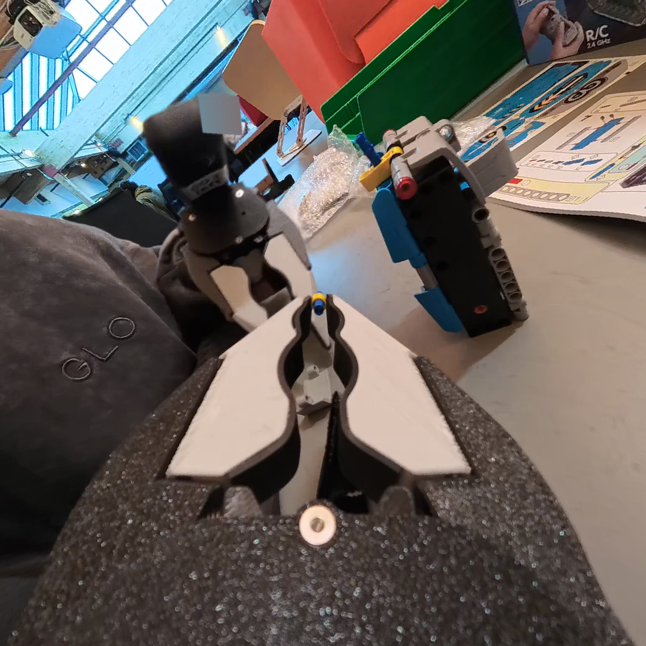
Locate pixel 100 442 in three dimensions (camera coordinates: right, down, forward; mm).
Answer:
(-189, 102, 259)

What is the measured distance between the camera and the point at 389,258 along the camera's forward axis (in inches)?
12.01

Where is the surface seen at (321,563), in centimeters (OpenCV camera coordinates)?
(0.0, 3.7, 4.6)

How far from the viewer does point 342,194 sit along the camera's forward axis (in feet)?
1.498

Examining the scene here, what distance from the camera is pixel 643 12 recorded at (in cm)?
27.9

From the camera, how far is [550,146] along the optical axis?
0.264 metres

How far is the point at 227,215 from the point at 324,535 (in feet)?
0.830

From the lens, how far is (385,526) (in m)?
0.050

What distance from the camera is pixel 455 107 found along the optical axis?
43.9 cm

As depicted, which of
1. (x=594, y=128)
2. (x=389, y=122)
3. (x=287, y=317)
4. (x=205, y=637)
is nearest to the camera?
(x=205, y=637)

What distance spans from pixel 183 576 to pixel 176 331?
0.378 meters

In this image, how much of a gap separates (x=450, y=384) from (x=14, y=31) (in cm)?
532.6

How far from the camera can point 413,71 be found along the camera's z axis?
397mm

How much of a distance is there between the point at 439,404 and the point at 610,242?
18.3 cm

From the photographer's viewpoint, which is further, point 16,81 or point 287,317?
point 16,81

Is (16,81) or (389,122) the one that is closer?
(389,122)

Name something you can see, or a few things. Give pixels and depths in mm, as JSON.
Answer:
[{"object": "orange case", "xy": [351, 22], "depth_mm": 529}, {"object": "green bin", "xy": [430, 62], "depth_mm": 397}]

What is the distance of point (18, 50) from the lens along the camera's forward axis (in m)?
3.543
